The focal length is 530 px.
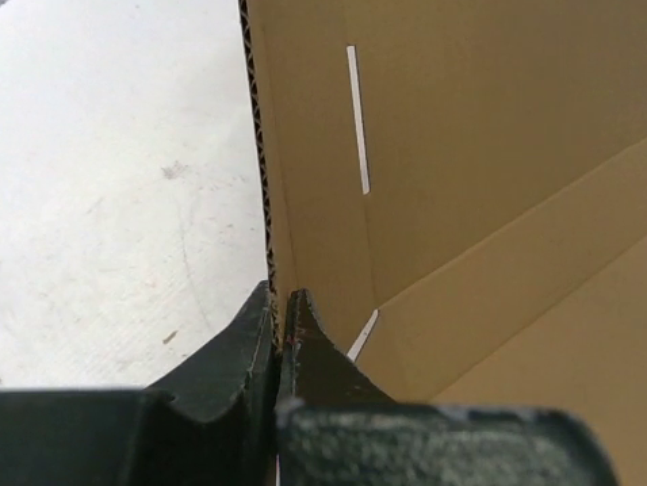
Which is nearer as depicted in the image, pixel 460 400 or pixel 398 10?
pixel 398 10

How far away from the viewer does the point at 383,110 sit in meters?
0.210

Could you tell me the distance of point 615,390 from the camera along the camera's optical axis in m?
0.303

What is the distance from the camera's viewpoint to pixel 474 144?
0.827 ft

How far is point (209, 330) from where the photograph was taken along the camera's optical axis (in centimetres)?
36.5

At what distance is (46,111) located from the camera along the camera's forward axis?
43.5 centimetres

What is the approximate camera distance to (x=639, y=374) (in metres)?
0.308

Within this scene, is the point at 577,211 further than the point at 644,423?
Yes

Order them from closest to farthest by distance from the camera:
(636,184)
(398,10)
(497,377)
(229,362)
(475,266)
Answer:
1. (229,362)
2. (398,10)
3. (475,266)
4. (497,377)
5. (636,184)

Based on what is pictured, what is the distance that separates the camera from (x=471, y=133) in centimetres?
24.8

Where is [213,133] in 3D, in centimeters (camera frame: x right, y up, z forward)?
(-8.8, 8.7, 42.0)

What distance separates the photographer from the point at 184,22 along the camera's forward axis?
460 millimetres

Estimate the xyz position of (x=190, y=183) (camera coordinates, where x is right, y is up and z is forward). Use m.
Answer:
(-0.103, 0.046, 0.405)

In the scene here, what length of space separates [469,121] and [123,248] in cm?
26.6

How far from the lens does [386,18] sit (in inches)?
7.71

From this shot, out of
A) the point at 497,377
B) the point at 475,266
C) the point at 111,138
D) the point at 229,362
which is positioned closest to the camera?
the point at 229,362

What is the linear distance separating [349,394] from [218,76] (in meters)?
0.405

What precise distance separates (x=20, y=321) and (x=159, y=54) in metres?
0.243

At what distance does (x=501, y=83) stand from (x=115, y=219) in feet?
0.947

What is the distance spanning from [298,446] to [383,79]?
0.618ft

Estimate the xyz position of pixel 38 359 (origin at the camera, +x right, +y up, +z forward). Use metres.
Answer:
(-0.200, -0.082, 0.364)

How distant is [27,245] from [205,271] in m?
0.141

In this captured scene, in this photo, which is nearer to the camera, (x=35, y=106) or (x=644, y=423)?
(x=644, y=423)
